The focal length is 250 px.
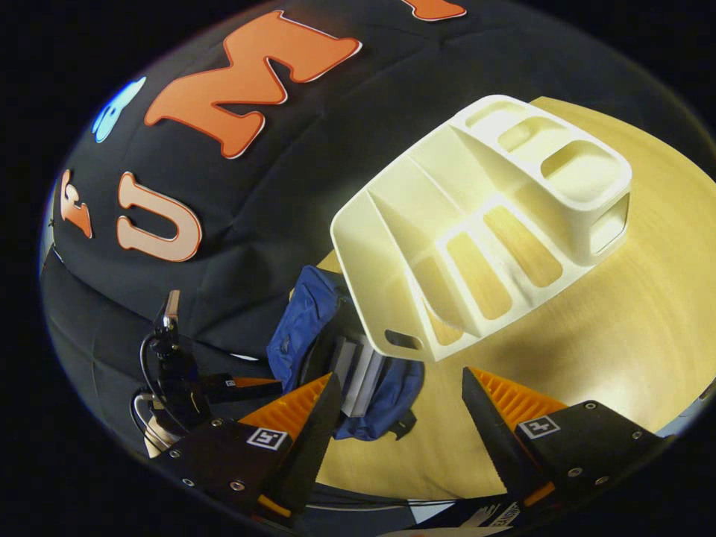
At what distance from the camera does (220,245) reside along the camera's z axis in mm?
562

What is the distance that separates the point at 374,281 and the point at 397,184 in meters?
0.166

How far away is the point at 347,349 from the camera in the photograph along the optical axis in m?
0.385

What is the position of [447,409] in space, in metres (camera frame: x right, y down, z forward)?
(0.140, 0.265, 0.309)

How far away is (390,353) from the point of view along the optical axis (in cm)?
27.2

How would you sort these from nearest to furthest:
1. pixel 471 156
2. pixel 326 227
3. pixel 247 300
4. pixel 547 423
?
pixel 547 423 < pixel 471 156 < pixel 326 227 < pixel 247 300

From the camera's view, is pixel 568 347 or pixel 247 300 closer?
pixel 568 347

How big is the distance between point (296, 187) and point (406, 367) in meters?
0.462

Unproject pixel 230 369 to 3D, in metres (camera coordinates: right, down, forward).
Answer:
(-0.550, 0.467, 0.821)

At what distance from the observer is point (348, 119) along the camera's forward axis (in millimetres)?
381

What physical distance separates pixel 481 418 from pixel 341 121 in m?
0.514

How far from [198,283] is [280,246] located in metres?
0.300

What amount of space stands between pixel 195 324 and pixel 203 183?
0.569 metres

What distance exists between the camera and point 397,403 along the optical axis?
1.115 ft

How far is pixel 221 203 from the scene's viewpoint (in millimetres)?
460

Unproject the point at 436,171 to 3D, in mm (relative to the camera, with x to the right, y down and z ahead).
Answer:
(106, -156, 297)

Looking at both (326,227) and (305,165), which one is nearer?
(305,165)

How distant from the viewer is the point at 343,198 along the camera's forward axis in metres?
0.544

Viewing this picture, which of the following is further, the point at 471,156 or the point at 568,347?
the point at 471,156

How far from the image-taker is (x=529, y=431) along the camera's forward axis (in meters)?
0.051

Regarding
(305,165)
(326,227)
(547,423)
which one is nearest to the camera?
(547,423)

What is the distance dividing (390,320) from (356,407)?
194 millimetres

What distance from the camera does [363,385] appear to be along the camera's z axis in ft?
1.188
